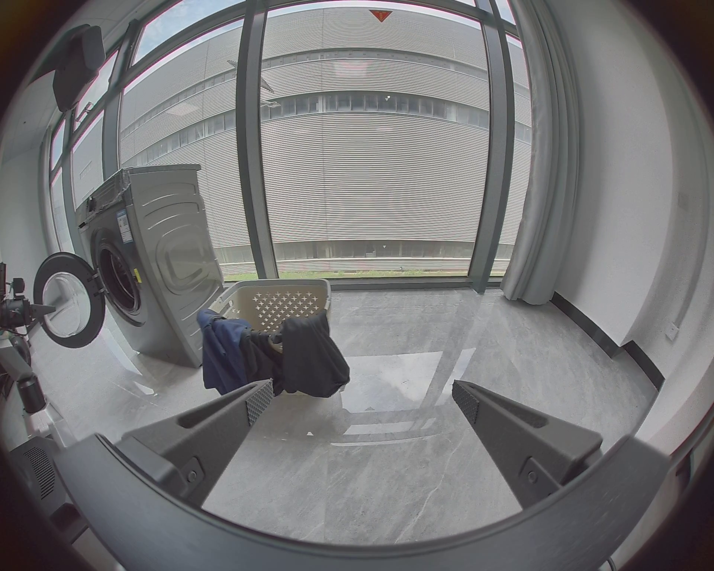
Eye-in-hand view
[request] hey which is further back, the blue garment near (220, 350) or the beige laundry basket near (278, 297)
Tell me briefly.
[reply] the beige laundry basket
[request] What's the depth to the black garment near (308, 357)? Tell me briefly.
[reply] 17.6 inches from the camera.
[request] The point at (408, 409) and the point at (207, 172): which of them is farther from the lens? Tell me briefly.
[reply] Probably the point at (207, 172).
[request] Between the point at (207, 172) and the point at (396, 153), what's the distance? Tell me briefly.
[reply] Around 46.9 inches, point to point.
